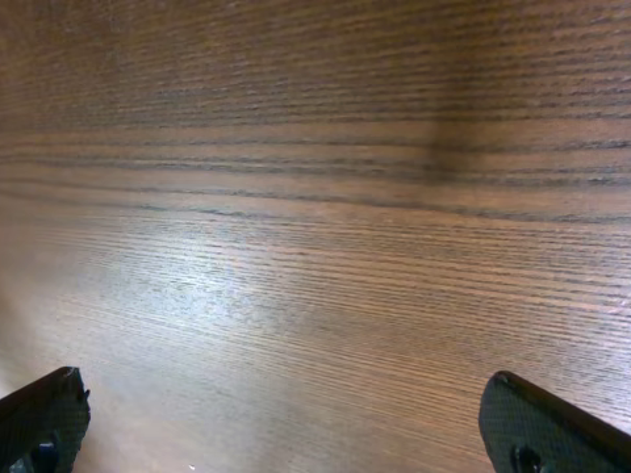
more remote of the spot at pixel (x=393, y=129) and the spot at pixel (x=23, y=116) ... the spot at pixel (x=23, y=116)
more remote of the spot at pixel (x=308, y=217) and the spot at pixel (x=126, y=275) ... the spot at pixel (x=126, y=275)
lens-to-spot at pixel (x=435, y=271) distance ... 14.9 centimeters
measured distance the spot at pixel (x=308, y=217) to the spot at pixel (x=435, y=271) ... 4.9 centimeters
